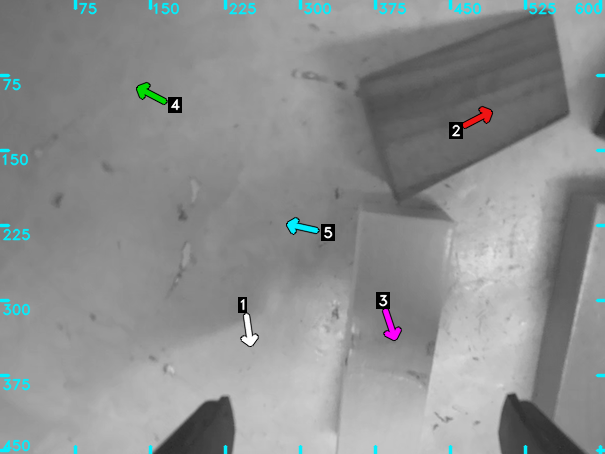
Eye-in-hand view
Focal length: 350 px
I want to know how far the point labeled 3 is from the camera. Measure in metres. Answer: 0.099 m.
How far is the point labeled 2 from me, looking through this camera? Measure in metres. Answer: 0.082 m.
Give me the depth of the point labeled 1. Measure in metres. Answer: 0.128 m.
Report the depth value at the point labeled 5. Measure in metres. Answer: 0.114 m.
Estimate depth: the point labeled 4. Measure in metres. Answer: 0.108 m.
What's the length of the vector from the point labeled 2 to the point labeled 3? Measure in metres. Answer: 0.063 m.
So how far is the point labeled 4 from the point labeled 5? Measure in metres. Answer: 0.057 m.
